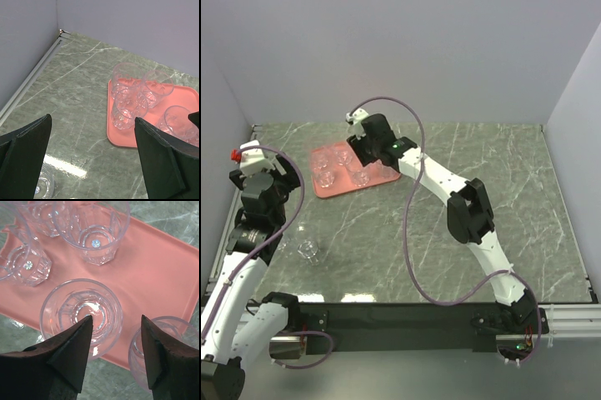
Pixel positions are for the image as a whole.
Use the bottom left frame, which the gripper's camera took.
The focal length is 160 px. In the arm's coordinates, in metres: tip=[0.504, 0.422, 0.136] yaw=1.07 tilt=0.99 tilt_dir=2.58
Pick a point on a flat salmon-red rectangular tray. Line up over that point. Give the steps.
Flat salmon-red rectangular tray: at (160, 271)
Going straight down, the gripper lands at: (113, 319)
Gap right in the picture ≈ 0.077 m
Gap up in the picture ≈ 0.078 m
Picture right, in the arm's axes = (cos(yaw), sin(yaw)) = (cos(1.07), sin(1.07)) = (0.480, 0.877)
Picture up, in the arm's axes = (-sin(yaw), cos(yaw)) = (-0.877, 0.480)
Move = gap right × picture right + gap up × picture up = 0.077 × (0.480, 0.877) + 0.078 × (-0.877, 0.480) = (-0.031, 0.105) m
Goal = tip + move = (0.504, 0.422) + (-0.031, 0.105) = (0.473, 0.527) m
Distance to move = √((-0.031)² + 0.105²) = 0.109 m
Lined up to begin with (within 0.02 m)? 0.109 ≥ 0.02, so no
